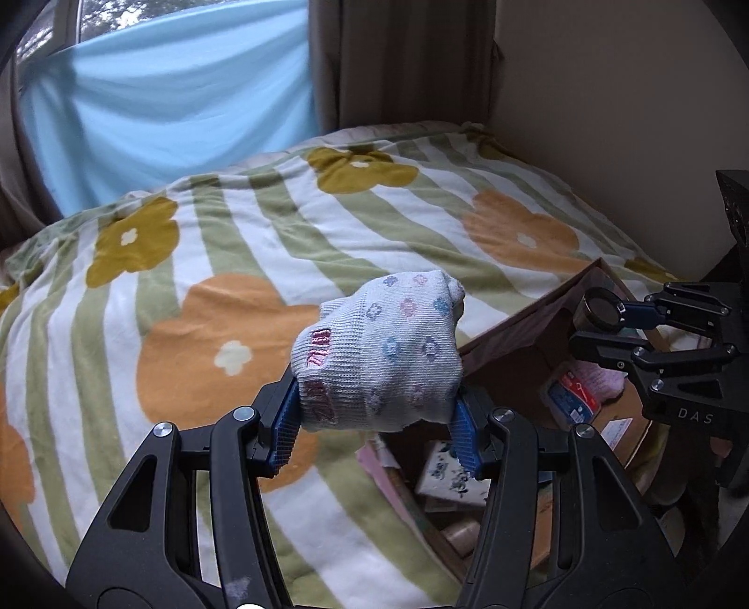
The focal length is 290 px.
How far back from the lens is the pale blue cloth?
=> 28.4 in
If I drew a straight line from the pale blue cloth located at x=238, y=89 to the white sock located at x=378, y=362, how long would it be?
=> 40.9 in
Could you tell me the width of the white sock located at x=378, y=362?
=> 2.3 in
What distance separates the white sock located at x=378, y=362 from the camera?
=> 3.5 in
